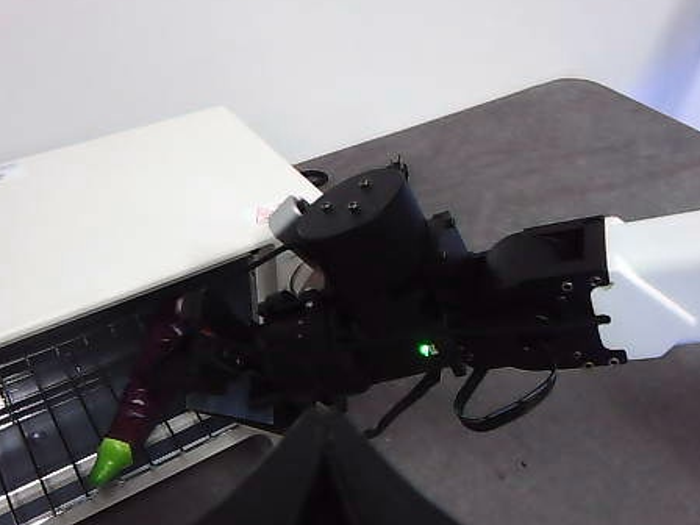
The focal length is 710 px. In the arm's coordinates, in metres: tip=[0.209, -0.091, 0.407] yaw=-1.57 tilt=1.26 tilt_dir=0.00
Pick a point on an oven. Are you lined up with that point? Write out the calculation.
Oven: pixel (47, 242)
Spot straight below the gripper: below the picture
Offset right in the picture ≈ -0.195 m
Offset up in the picture ≈ 0.332 m
Picture right, in the arm's axes = (cos(yaw), sin(yaw)) = (cos(-1.57), sin(-1.57)) = (0.001, -1.000)
Picture up, in the arm's axes = (-sin(yaw), cos(yaw)) = (1.000, 0.001)
Move = offset right × picture right + offset up × picture up = -0.195 × (0.001, -1.000) + 0.332 × (1.000, 0.001) = (0.332, 0.195) m
Target = tip + move = (0.209, -0.091) + (0.332, 0.195) = (0.541, 0.104) m
Distance to move = √(0.332² + 0.195²) = 0.385 m
Lined up (within 0.02 m)? 0.385 ≥ 0.02, so no
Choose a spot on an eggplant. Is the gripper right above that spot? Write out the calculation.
Eggplant: pixel (147, 385)
Spot straight below the gripper: below the picture
Offset right in the picture ≈ -0.132 m
Offset up in the picture ≈ 0.286 m
Picture right, in the arm's axes = (cos(yaw), sin(yaw)) = (cos(-1.57), sin(-1.57)) = (0.001, -1.000)
Picture up, in the arm's axes = (-sin(yaw), cos(yaw)) = (1.000, 0.001)
Move = offset right × picture right + offset up × picture up = -0.132 × (0.001, -1.000) + 0.286 × (1.000, 0.001) = (0.286, 0.132) m
Target = tip + move = (0.209, -0.091) + (0.286, 0.132) = (0.495, 0.041) m
Distance to move = √(0.286² + 0.132²) = 0.315 m
Lined up (within 0.02 m)? 0.315 ≥ 0.02, so no
